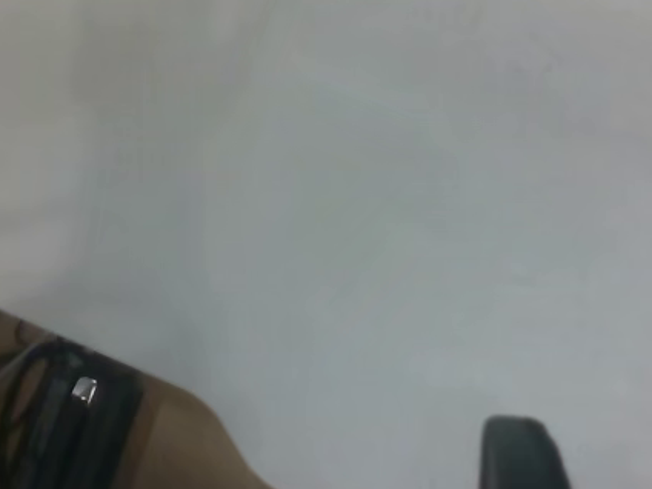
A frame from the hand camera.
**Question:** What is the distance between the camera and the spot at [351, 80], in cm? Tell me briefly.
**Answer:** The distance from the camera to the spot at [351, 80] is 47.8 centimetres.

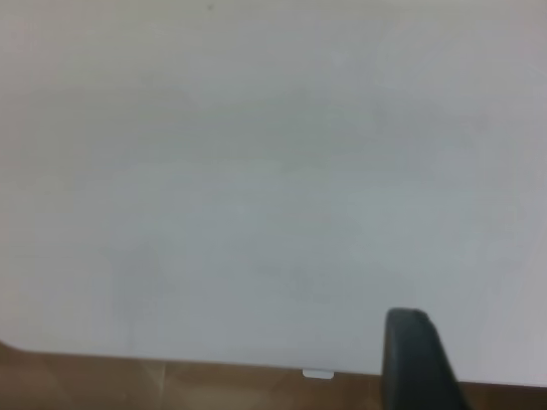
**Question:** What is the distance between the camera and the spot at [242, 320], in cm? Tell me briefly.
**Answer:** The distance from the camera to the spot at [242, 320] is 39.7 centimetres.

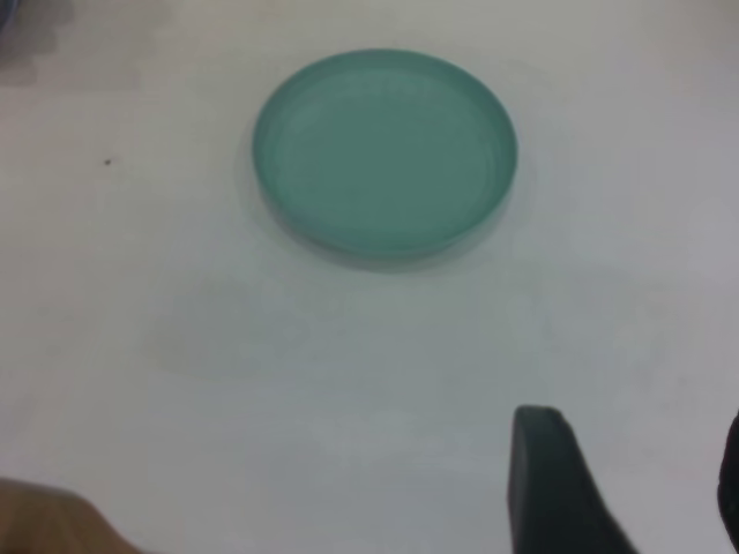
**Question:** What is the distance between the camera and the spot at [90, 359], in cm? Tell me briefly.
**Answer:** The distance from the camera to the spot at [90, 359] is 46.3 centimetres.

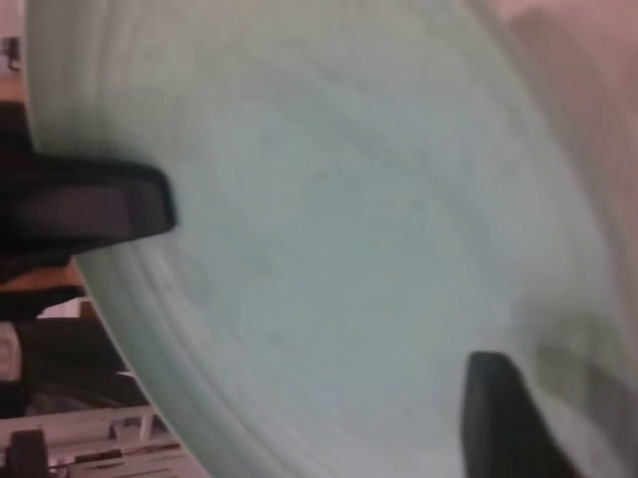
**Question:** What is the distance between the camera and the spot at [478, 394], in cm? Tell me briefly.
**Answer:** The distance from the camera to the spot at [478, 394] is 10.9 centimetres.

